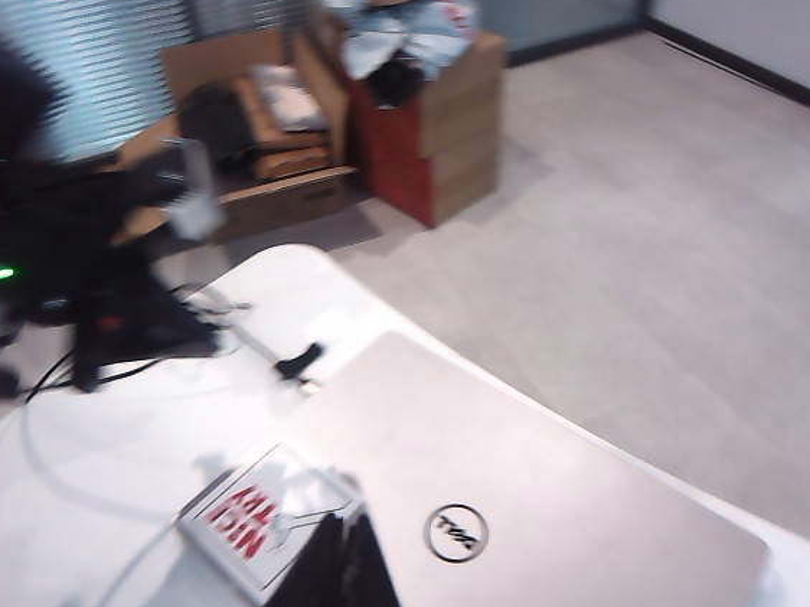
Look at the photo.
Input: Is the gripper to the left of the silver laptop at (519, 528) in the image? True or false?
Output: True.
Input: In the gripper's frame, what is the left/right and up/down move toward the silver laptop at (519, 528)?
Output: 75 mm right and 277 mm down.
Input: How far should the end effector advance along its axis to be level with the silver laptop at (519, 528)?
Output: 223 mm.
